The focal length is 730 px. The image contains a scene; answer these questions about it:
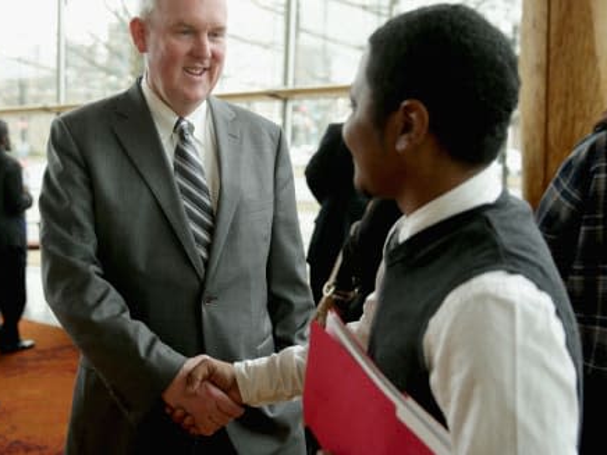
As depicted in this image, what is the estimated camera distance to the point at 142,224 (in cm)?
143

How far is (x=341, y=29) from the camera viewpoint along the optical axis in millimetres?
5531

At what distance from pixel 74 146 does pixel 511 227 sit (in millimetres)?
968

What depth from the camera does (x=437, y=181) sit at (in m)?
0.82

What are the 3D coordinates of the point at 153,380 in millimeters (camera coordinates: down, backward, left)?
(279, -1342, 273)

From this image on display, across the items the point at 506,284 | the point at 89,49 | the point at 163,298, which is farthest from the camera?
the point at 89,49

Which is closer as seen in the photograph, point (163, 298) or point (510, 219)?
point (510, 219)

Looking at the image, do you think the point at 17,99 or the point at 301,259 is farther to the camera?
the point at 17,99

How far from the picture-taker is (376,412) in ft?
2.54

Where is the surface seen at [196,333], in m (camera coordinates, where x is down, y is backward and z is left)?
(0.21, -1.47, 0.21)

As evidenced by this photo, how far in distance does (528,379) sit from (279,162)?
108cm

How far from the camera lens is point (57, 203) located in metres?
1.41

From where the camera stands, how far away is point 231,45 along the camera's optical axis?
6064 mm

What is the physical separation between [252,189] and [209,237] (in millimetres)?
139

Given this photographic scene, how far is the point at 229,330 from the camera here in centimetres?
148

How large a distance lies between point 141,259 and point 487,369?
2.98 feet

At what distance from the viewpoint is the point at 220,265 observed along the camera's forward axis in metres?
1.48

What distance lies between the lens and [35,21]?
823 cm

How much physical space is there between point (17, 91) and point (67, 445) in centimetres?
757

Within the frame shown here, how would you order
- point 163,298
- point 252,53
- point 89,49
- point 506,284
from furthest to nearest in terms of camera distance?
1. point 89,49
2. point 252,53
3. point 163,298
4. point 506,284

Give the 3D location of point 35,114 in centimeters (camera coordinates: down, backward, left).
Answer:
(-122, -798, 290)

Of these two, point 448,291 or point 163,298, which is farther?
point 163,298

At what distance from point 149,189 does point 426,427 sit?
2.94 ft
